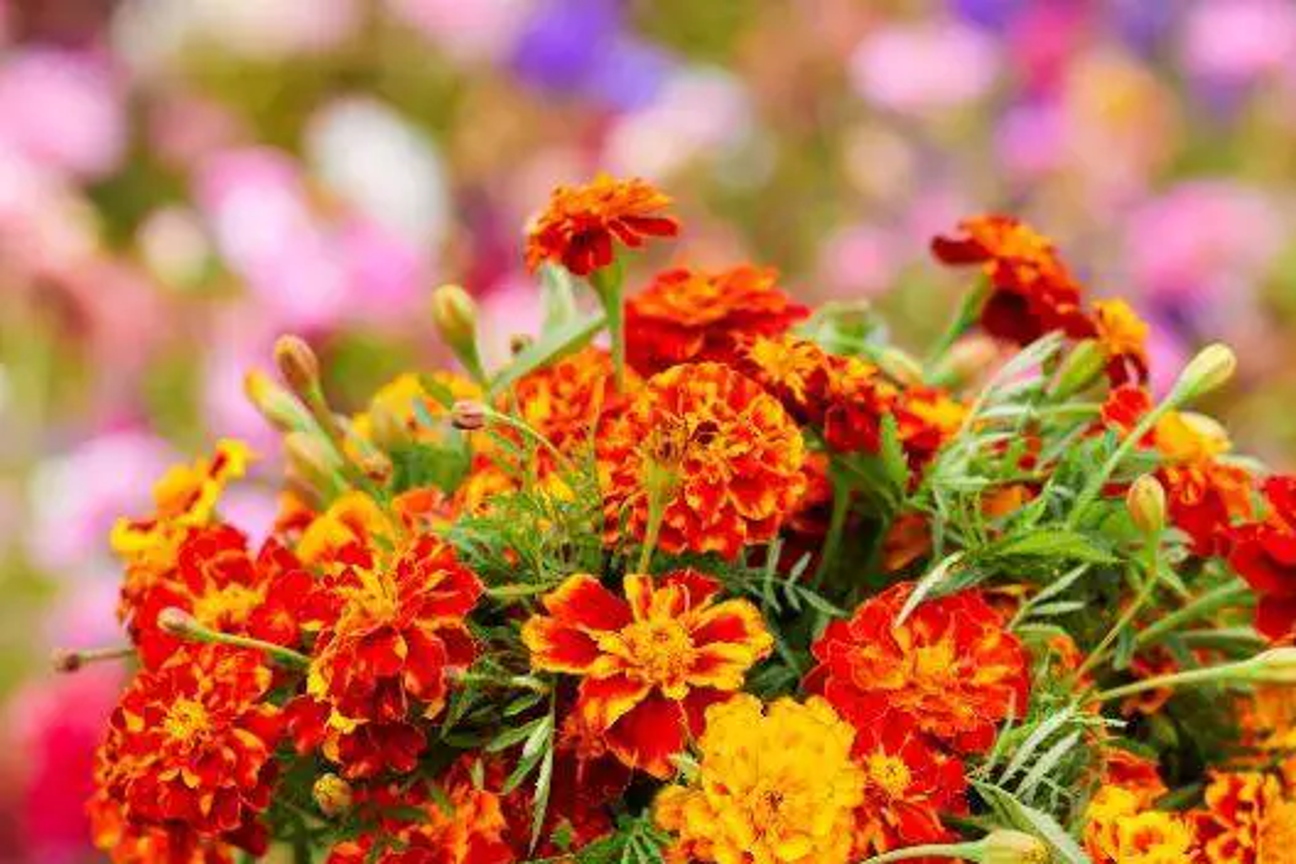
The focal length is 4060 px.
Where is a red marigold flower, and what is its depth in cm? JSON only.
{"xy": [646, 659], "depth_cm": 78.7}
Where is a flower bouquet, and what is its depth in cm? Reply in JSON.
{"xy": [767, 796], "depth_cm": 78.3}
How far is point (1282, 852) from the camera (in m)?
0.836
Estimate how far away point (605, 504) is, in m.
0.819
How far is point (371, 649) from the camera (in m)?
0.782
